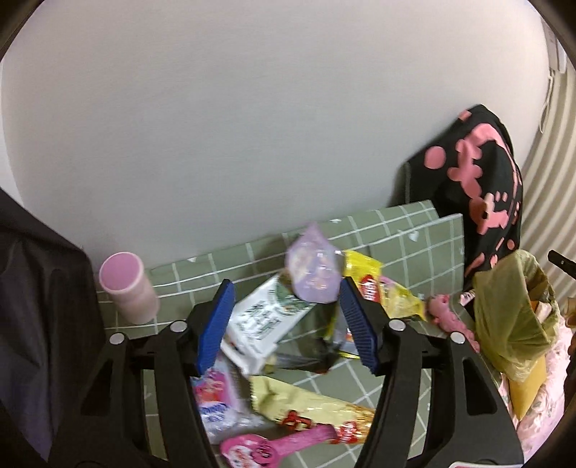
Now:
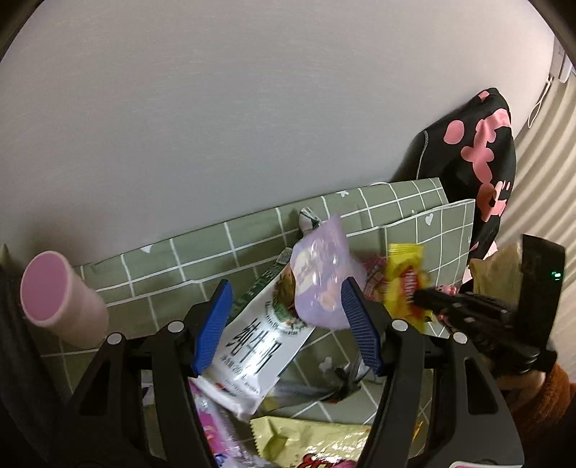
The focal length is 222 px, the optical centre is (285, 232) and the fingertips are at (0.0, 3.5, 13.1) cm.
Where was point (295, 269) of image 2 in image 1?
[290, 266]
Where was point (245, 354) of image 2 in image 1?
[253, 324]
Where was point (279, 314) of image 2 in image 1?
[280, 301]
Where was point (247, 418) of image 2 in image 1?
[250, 375]
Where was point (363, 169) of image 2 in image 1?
[354, 201]
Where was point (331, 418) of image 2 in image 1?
[318, 391]
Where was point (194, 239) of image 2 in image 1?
[226, 254]
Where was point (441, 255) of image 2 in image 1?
[432, 268]
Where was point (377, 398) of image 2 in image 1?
[361, 380]
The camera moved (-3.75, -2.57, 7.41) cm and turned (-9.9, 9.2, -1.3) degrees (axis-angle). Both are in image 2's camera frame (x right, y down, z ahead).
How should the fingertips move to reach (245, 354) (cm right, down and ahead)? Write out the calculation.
Match in image 1: (253, 324)
Lens distortion: too large to triangulate
Depth by eye: about 12.1 cm
Right of the camera: about -2.5 cm
Down from the camera: about 7.6 cm
Offset = (right, down, depth) - fingertips = (-2.5, 7.6, 12.1) - (0.0, 3.5, 13.1) = (-2.5, 4.1, -1.0) cm
Between the fingers? no
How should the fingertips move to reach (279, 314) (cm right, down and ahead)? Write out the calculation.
Match in image 1: (280, 301)
Lens distortion: small
With the camera's turn undone = (280, 301) rotated by (9.9, -9.2, 1.3) degrees = (244, 261)
Parallax in y = 261 - 314 = -53 px
Pixels from centre = 261 - 232 = 29 px
Depth = (focal length * move down - pixels from centre * move ahead) / parallax = (222 * (-2.57) - 29 * 7.41) / (-53) = (-570.54 - 214.89) / (-53) = -785.43 / (-53) = 14.8 cm
Right of the camera: about -0.4 cm
Down from the camera: about 5.8 cm
Offset = (right, down, depth) - fingertips = (-0.4, 5.8, 14.8) - (0.0, 3.5, 13.1) = (-0.4, 2.3, 1.7) cm
Between the fingers? no
